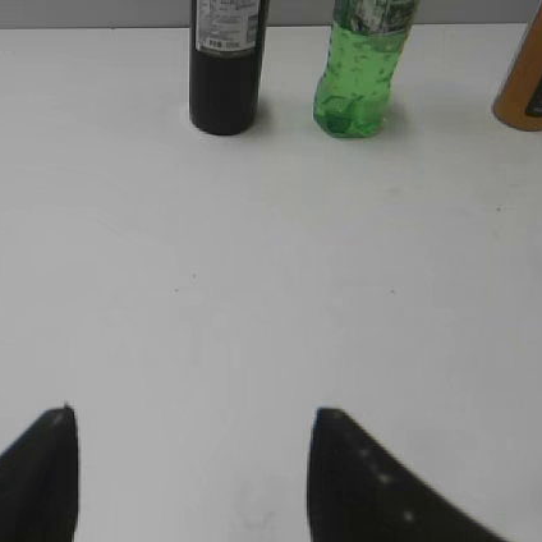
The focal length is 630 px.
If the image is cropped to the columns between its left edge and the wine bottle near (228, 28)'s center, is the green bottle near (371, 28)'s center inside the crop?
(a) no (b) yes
a
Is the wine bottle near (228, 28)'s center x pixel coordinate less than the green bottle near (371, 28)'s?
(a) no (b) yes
b
